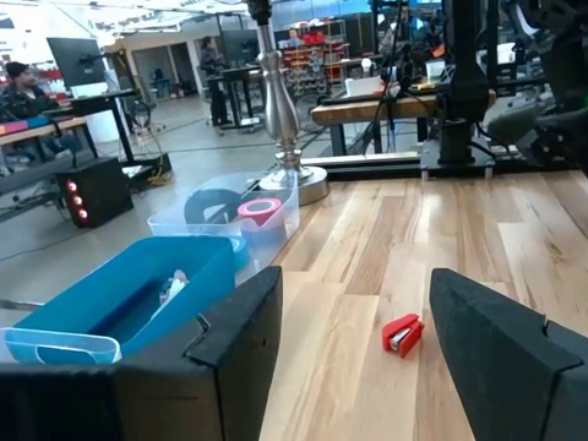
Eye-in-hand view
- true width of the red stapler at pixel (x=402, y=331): 2.8 centimetres
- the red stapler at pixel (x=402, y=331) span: 4.3 centimetres
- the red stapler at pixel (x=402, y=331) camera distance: 35.0 centimetres
